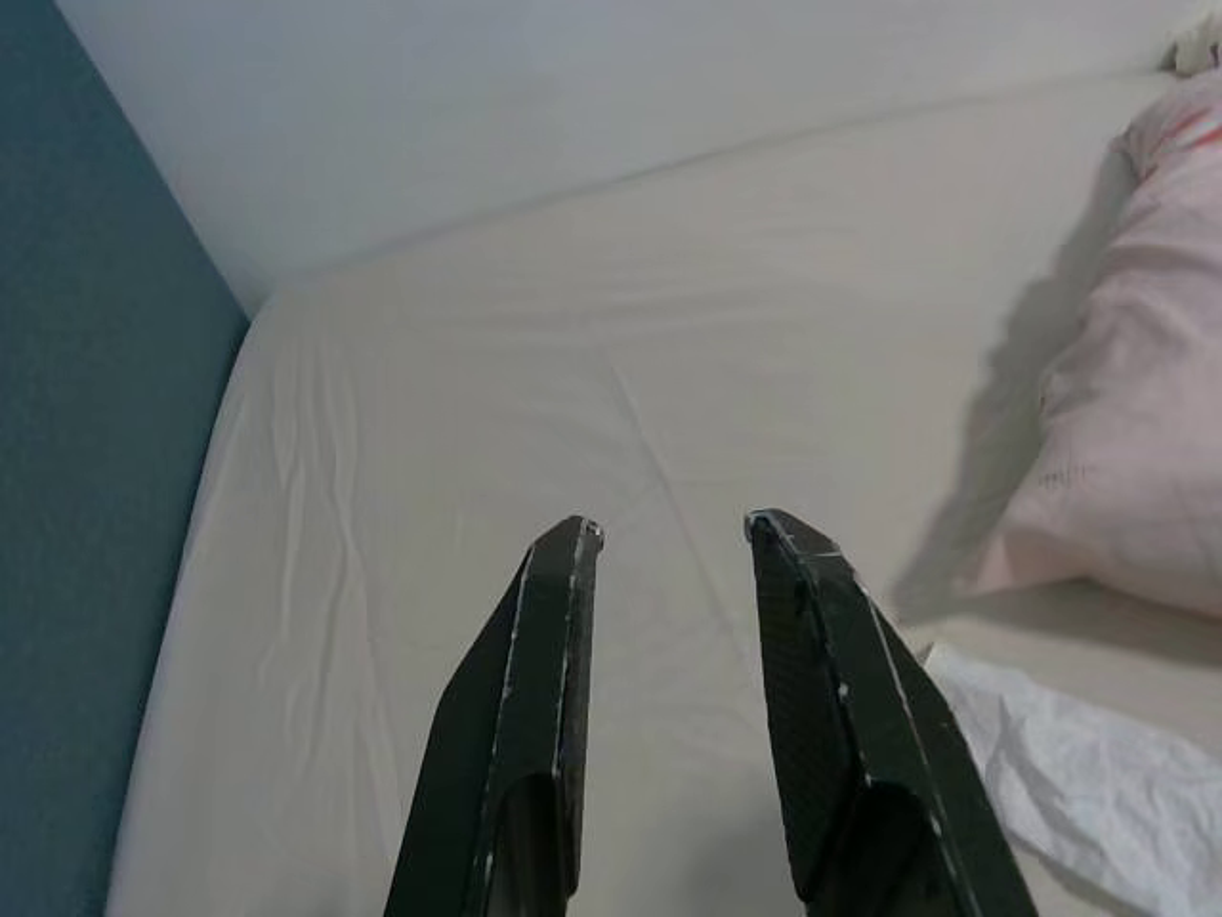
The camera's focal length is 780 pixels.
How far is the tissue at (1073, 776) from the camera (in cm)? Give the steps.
Physical span ≈ 8.1 cm
Endpoints: (1040, 857), (1101, 709)
Span in pixels = √((1101 - 1040)² + (857 - 709)²) = 160 px
Depth = focal length × physical span / span in pixels = 780 × 8.1 / 160 = 39.5 cm
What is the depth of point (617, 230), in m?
0.823
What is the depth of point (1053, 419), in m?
0.432
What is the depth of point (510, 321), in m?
0.761
